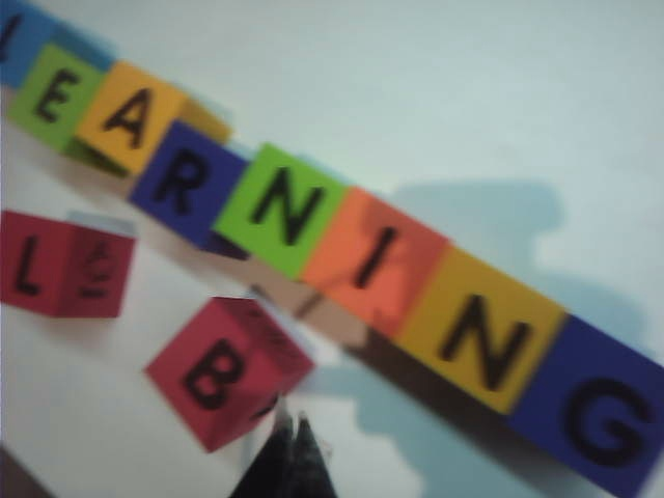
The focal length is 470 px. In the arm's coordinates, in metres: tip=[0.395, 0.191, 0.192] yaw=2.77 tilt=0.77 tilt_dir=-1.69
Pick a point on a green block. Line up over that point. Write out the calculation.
Green block: pixel (277, 213)
Going straight down, the gripper lands at: (395, 375)
Offset right in the picture ≈ -0.048 m
Offset up in the picture ≈ 0.076 m
Picture right, in the arm's axes = (cos(yaw), sin(yaw)) = (cos(2.77), sin(2.77)) = (-0.932, 0.363)
Picture up, in the arm's axes = (-sin(yaw), cos(yaw)) = (-0.363, -0.932)
Move = offset right × picture right + offset up × picture up = -0.048 × (-0.932, 0.363) + 0.076 × (-0.363, -0.932) = (0.017, -0.088) m
Target = tip + move = (0.395, 0.191) + (0.017, -0.088) = (0.412, 0.103) m
Distance to move = √(0.017² + (-0.088)²) = 0.090 m
Already lined up (within 0.02 m)? 0.090 ≥ 0.02, so no
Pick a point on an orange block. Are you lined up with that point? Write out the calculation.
Orange block: pixel (371, 264)
Going straight down, the gripper lands at: (395, 375)
Offset right in the picture ≈ -0.004 m
Offset up in the picture ≈ 0.051 m
Picture right, in the arm's axes = (cos(yaw), sin(yaw)) = (cos(2.77), sin(2.77)) = (-0.932, 0.363)
Picture up, in the arm's axes = (-sin(yaw), cos(yaw)) = (-0.363, -0.932)
Move = offset right × picture right + offset up × picture up = -0.004 × (-0.932, 0.363) + 0.051 × (-0.363, -0.932) = (-0.015, -0.049) m
Target = tip + move = (0.395, 0.191) + (-0.015, -0.049) = (0.380, 0.142) m
Distance to move = √((-0.015)² + (-0.049)²) = 0.051 m
Lined up (within 0.02 m)? 0.051 ≥ 0.02, so no
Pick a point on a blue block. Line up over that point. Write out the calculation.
Blue block: pixel (591, 407)
Going straight down, the gripper lands at: (395, 375)
Offset right in the picture ≈ 0.080 m
Offset up in the picture ≈ -0.005 m
Picture right, in the arm's axes = (cos(yaw), sin(yaw)) = (cos(2.77), sin(2.77)) = (-0.932, 0.363)
Picture up, in the arm's axes = (-sin(yaw), cos(yaw)) = (-0.363, -0.932)
Move = offset right × picture right + offset up × picture up = 0.080 × (-0.932, 0.363) + (-0.005) × (-0.363, -0.932) = (-0.073, 0.034) m
Target = tip + move = (0.395, 0.191) + (-0.073, 0.034) = (0.322, 0.225) m
Distance to move = √((-0.073)² + 0.034²) = 0.081 m
Already lined up (within 0.02 m)? 0.081 ≥ 0.02, so no
